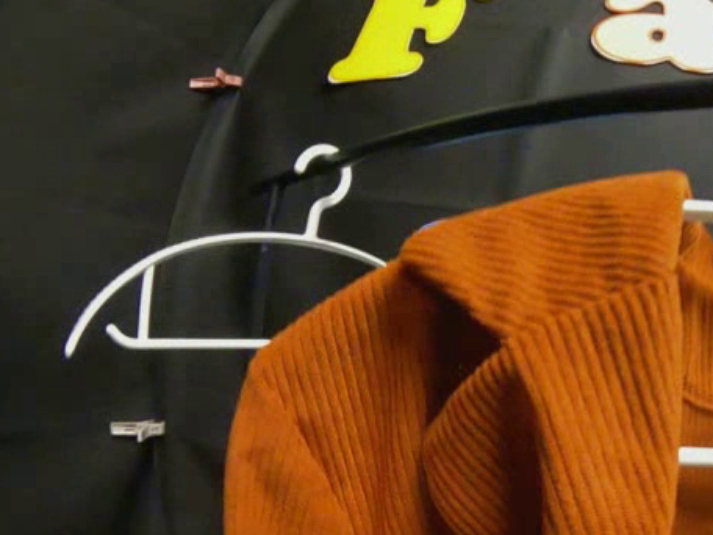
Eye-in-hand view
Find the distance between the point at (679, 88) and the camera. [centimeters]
About 17.7 cm.
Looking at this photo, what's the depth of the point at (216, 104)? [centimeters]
It's roughly 92.7 cm from the lens.
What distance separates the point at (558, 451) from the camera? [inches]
3.7 in from the camera.
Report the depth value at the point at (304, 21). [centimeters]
That's 94.0 cm.
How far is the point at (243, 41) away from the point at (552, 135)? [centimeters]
About 71.9 cm apart.
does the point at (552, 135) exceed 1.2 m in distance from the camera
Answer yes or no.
no
